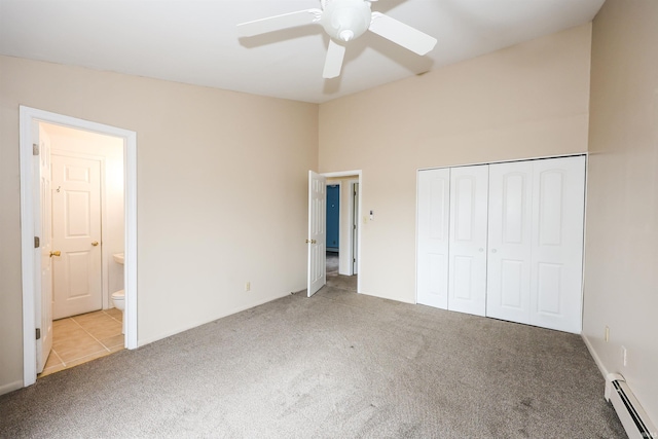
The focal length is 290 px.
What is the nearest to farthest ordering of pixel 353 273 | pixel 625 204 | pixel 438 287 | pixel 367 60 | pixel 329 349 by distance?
1. pixel 625 204
2. pixel 329 349
3. pixel 367 60
4. pixel 438 287
5. pixel 353 273

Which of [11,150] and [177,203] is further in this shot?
[177,203]

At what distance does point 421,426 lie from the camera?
1.74 metres

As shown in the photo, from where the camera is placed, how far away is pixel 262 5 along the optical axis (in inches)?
84.7

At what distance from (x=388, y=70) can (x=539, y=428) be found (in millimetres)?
3592

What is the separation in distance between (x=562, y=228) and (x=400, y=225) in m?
1.78

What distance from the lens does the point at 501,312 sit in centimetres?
338

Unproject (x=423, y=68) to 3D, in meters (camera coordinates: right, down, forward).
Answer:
(1.17, -1.87, 3.59)

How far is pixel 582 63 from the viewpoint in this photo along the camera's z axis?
9.34ft

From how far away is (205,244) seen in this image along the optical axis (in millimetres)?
3344

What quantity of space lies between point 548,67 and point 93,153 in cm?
544

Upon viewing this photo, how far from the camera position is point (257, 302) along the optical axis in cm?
395

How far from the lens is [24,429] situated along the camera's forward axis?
174 centimetres

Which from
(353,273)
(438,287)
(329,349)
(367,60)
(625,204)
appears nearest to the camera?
(625,204)

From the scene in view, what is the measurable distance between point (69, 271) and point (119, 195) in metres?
1.11

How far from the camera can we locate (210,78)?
316 cm

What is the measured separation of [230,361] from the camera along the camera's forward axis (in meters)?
2.51

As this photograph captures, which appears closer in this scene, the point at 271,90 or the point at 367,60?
the point at 367,60

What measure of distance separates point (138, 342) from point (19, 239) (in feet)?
4.30

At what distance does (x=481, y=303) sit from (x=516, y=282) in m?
0.47

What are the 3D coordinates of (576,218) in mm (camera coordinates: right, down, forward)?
(2511, -10, 2941)

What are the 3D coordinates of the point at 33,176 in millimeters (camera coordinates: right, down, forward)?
(-2278, -333, 2232)

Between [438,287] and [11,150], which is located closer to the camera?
[11,150]
